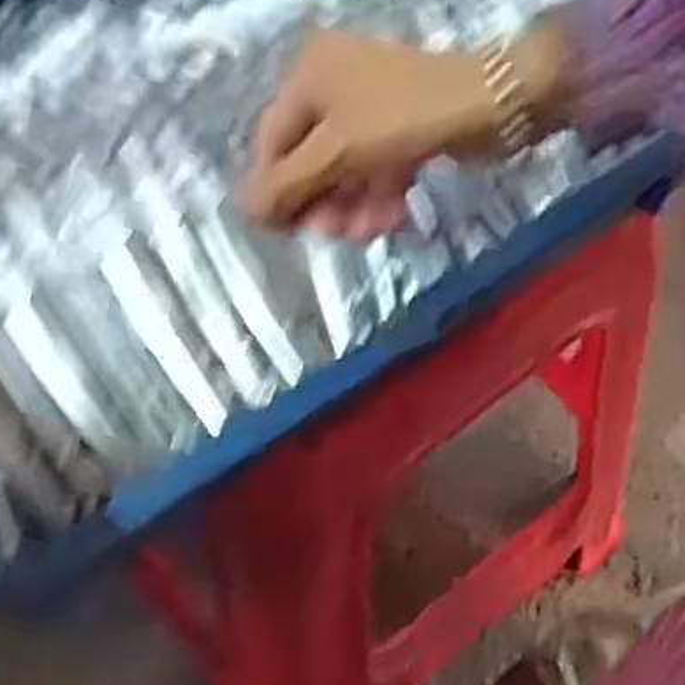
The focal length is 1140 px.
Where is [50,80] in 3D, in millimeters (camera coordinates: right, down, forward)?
(-117, -105, 458)

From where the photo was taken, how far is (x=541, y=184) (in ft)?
1.704

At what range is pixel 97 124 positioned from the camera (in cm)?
46.9

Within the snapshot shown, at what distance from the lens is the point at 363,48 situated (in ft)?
1.353

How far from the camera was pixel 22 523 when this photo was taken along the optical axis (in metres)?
0.425

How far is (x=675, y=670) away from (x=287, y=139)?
9.24 inches

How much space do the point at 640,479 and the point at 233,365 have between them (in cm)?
62.1

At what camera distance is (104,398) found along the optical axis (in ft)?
1.446

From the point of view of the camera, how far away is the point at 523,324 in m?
0.549

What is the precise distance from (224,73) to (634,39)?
19.3 centimetres

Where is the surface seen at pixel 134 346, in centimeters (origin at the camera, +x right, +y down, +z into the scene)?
(-8.3, 0.1, 45.4)

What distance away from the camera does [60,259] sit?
1.497ft

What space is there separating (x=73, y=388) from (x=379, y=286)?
14.0 cm

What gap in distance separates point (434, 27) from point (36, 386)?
246 mm

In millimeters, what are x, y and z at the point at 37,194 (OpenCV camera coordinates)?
(-124, -60, 463)

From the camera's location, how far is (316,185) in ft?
1.401

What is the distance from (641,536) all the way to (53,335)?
0.664 metres

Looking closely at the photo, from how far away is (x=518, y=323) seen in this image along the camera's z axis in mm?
544
